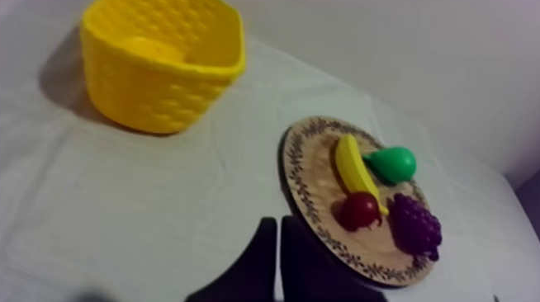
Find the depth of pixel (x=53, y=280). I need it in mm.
Close to 206 mm.

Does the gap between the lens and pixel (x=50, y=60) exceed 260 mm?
yes

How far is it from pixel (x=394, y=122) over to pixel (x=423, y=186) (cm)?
~20.6 cm

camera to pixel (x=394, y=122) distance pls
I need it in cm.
Looks like 75.6 cm.

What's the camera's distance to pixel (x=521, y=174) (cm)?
I'd estimate 114.4 cm.

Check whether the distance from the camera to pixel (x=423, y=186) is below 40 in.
yes

